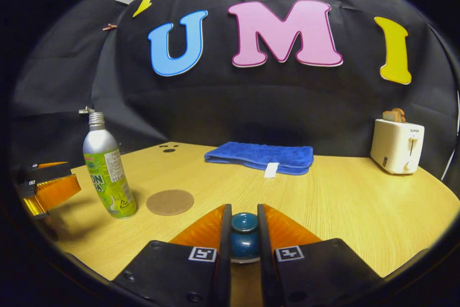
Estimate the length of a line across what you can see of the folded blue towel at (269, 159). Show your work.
Real size ≈ 36.1 cm
Endpoints: (204, 156), (312, 162)
Size in the image = √((312 - 204)² + (162 - 156)²) = 108 px
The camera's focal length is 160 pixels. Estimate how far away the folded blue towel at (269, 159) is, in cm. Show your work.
Distance = focal length × real size / size in the image = 160 × 36.1 / 108 = 53.5 cm
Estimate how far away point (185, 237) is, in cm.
8.1
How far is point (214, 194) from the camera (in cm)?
31.4
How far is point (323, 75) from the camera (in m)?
0.446
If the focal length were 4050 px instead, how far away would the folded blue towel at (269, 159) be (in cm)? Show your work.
Distance = focal length × real size / size in the image = 4050 × 36.1 / 108 = 1353.8 cm
